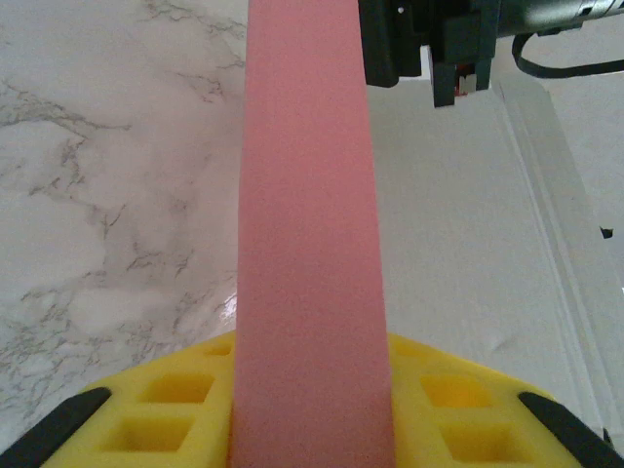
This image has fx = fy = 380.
**The distance from the gripper fingertips to the pink sheet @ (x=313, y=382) is what?**
Around 3.4 centimetres.

